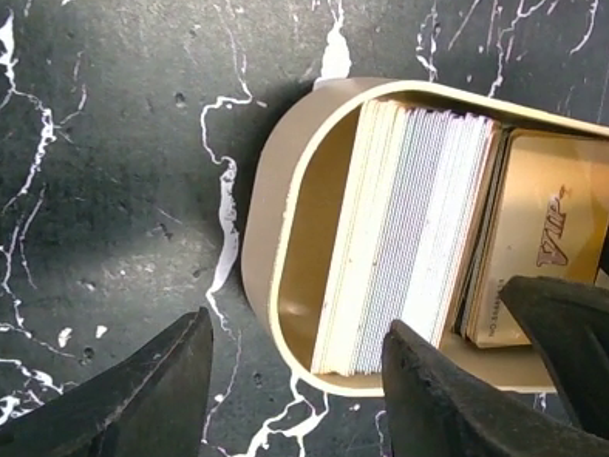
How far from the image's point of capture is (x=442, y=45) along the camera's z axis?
0.732ft

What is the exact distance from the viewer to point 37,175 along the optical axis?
7.28 inches

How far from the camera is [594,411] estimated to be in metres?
0.196

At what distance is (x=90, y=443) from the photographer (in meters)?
0.071

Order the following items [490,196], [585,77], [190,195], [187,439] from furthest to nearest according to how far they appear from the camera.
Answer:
[585,77] > [490,196] > [190,195] > [187,439]

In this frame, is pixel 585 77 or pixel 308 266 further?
pixel 585 77

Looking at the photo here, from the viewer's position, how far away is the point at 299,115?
0.187 meters

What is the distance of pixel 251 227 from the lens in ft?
0.655

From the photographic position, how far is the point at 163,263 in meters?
0.207

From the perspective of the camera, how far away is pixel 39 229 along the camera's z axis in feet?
0.621

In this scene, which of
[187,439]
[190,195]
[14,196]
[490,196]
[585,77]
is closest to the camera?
[187,439]

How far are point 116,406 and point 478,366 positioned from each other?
17.6cm

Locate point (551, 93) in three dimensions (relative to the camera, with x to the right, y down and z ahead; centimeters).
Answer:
(10.0, -5.5, 24.7)

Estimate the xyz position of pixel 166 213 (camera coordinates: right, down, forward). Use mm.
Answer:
(-46, -5, 203)

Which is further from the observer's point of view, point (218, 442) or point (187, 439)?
point (218, 442)

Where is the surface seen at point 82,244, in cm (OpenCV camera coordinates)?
(-7.2, 0.5, 19.5)

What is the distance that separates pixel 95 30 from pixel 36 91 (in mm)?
25

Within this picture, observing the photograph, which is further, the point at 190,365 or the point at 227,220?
the point at 227,220

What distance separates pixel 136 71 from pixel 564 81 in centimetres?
16.9

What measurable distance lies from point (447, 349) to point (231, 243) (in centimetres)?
9.6

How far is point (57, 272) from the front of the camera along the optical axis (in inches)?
7.67

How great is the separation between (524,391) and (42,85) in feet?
0.645

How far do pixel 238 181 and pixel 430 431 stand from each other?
0.134 metres
